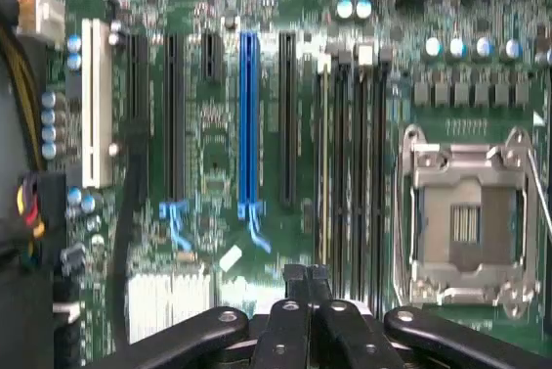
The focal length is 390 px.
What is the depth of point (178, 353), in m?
0.085
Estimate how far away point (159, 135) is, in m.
0.212
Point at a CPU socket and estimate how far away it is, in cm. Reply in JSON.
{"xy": [463, 214], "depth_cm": 20.4}
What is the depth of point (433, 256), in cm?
20.5
